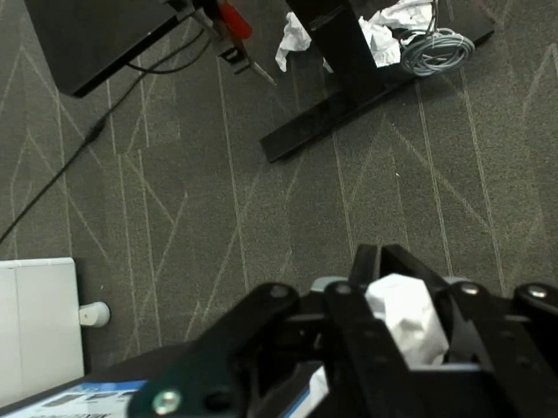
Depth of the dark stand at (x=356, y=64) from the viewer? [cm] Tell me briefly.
The camera is separated from the dark stand at (x=356, y=64) by 86.2 cm.

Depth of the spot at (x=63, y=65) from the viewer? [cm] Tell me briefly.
The camera is separated from the spot at (x=63, y=65) by 48.6 cm.

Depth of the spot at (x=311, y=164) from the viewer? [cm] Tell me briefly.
The camera is separated from the spot at (x=311, y=164) by 112.0 cm.

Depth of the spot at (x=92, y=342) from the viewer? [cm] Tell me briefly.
The camera is separated from the spot at (x=92, y=342) by 139.6 cm.

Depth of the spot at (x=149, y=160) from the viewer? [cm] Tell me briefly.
The camera is separated from the spot at (x=149, y=160) by 131.5 cm.

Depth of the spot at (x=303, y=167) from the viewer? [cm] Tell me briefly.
The camera is separated from the spot at (x=303, y=167) by 112.8 cm.

